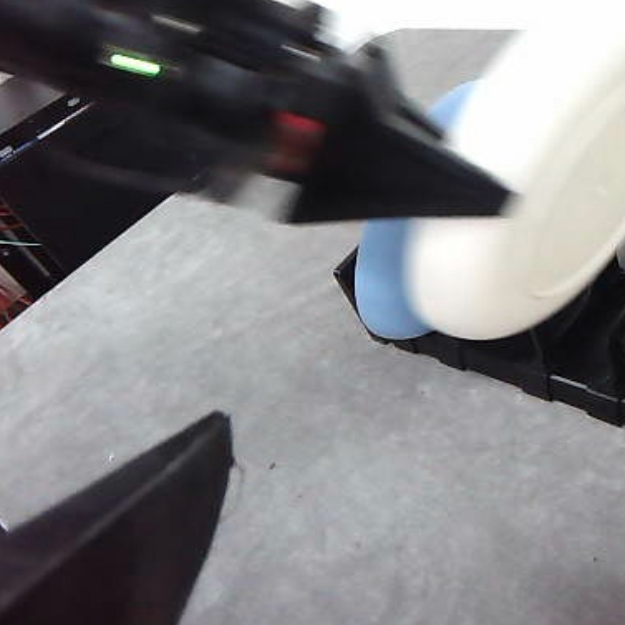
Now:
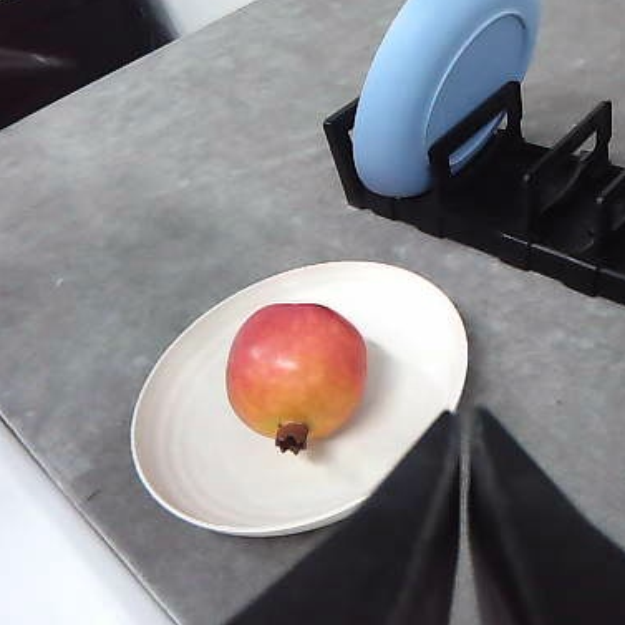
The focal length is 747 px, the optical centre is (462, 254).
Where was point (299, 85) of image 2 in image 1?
hidden
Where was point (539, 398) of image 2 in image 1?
[575, 555]
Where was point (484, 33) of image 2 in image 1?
hidden
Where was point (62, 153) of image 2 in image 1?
[106, 311]
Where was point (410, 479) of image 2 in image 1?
on the gripper
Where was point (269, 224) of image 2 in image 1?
[299, 371]
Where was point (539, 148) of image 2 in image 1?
hidden
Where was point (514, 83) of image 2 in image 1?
hidden
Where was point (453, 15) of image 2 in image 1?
hidden
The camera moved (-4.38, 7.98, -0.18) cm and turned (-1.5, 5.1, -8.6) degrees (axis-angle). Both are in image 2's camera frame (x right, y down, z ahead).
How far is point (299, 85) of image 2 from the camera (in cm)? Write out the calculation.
Match in image 1: hidden, so can't triangulate
Depth ~ 79.2 cm
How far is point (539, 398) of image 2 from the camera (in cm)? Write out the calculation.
Match in image 1: (575, 555)
Lens distortion: small
Corrected for the turn = (575, 555) rotated by (1.5, -5.1, 8.6) degrees = (463, 539)
Parallax in y = 539 - 398 = 141 px
Pixels from centre = 539 - 254 = 285 px
Depth = (focal length * move down - pixels from centre * move ahead) / parallax = (747 * 7.98 - 285 * (-0.18)) / 141 = (5961.06 - (-51.3)) / 141 = 6012.36 / 141 = 42.6 cm
